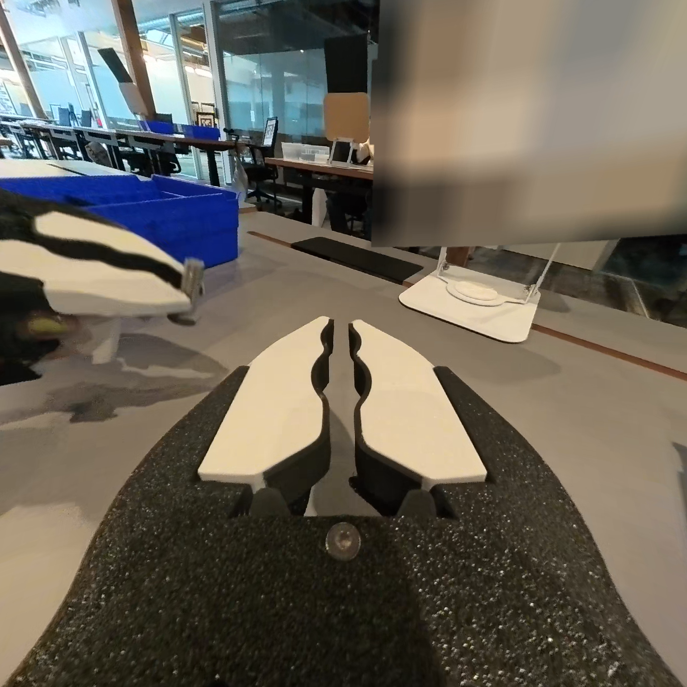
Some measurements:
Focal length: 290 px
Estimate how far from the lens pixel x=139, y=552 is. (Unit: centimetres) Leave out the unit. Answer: 5.0
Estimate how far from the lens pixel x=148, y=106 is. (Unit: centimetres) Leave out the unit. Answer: 389.0
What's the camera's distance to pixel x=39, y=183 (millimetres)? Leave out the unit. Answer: 394
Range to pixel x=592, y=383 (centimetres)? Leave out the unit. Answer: 29.0
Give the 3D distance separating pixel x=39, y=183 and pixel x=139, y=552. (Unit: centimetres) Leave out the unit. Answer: 57.2
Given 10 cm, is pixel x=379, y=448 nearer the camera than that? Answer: Yep.
